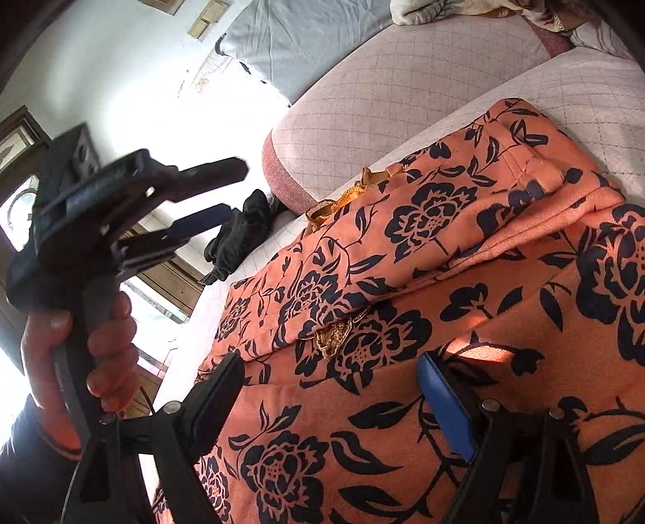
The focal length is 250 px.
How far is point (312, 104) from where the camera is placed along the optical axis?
46.4 centimetres

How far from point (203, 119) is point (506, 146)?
3.179 ft

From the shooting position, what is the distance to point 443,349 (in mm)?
96

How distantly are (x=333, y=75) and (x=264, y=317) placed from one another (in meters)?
0.492

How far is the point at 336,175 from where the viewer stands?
0.503 m

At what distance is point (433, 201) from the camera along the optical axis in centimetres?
17.2

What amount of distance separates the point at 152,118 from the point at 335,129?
2.911 ft

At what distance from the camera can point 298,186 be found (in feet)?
1.801

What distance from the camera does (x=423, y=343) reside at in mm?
122

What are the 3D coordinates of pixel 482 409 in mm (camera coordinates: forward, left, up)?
(60, -52, -47)

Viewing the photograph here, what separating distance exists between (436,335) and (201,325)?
617 mm

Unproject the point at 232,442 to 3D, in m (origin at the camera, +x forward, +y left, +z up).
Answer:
(0.151, 0.071, -0.137)

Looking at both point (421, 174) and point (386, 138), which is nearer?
point (421, 174)

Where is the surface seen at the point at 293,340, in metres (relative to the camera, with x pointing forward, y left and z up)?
(0.195, 0.023, -0.062)

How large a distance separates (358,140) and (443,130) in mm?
191

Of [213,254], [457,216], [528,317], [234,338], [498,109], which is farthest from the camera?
[213,254]

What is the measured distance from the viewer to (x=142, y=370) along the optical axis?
0.841 m

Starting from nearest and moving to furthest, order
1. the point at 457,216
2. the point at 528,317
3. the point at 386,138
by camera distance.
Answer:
1. the point at 528,317
2. the point at 457,216
3. the point at 386,138

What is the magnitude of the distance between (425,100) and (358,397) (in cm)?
46.3

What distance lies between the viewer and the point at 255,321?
0.272 metres

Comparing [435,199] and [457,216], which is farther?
[435,199]

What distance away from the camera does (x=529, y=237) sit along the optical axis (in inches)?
3.98

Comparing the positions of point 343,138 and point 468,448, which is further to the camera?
point 343,138
